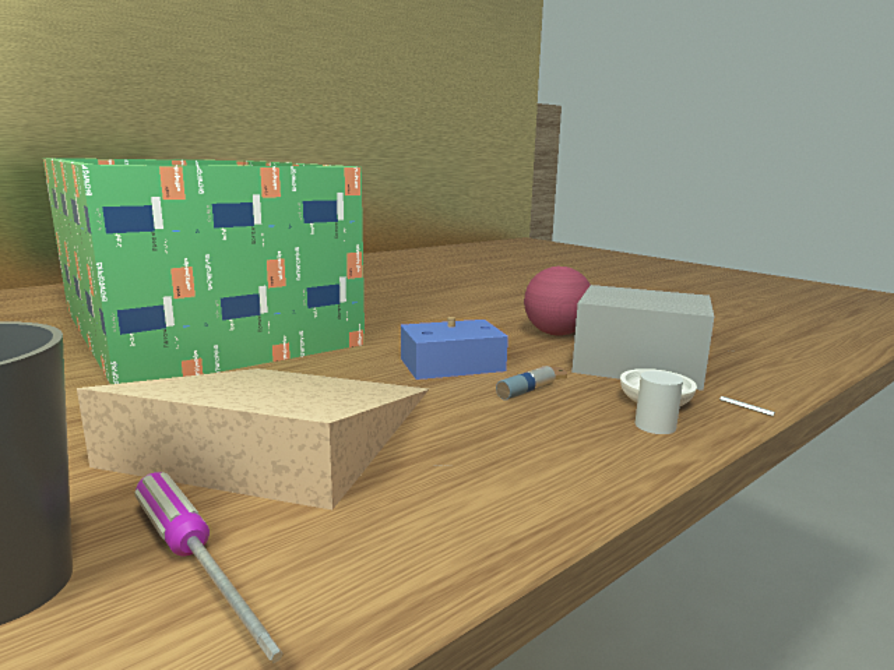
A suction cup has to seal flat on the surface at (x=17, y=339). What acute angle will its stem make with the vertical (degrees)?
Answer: roughly 84°
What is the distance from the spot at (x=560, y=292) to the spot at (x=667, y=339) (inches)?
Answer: roughly 5 inches
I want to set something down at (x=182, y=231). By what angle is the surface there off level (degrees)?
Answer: roughly 90°
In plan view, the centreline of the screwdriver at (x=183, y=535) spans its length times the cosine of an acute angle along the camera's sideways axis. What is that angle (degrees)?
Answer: roughly 49°
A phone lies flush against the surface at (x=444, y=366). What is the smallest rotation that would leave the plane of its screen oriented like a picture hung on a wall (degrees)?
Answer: roughly 0°
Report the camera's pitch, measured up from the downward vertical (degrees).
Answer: roughly 73°
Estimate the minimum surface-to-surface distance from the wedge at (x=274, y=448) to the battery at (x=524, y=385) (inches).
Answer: roughly 2 inches
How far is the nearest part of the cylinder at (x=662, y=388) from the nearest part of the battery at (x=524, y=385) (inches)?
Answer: roughly 3 inches
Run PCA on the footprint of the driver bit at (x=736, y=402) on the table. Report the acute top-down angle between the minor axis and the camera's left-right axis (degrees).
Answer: roughly 42°
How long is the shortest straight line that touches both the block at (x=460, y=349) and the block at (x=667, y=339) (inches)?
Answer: roughly 2 inches
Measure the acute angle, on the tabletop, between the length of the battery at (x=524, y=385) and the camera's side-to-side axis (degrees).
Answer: roughly 42°
